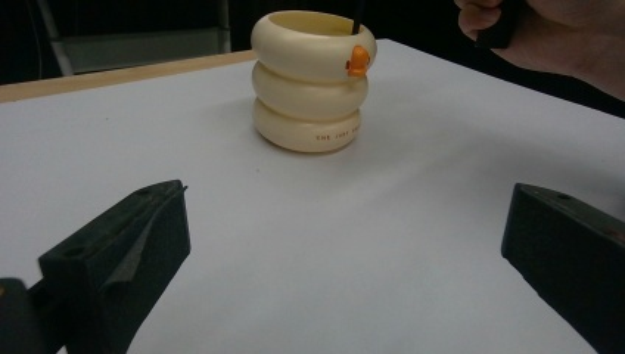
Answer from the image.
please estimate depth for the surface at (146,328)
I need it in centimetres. Depth: 15.4 centimetres.
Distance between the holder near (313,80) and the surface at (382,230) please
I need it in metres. The distance is about 0.122 metres.
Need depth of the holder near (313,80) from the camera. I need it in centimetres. 24.2 centimetres from the camera.
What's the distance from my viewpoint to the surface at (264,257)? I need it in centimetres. Estimated at 19.4 centimetres.
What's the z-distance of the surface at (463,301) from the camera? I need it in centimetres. 18.5 centimetres or so.
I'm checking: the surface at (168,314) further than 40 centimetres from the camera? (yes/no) no
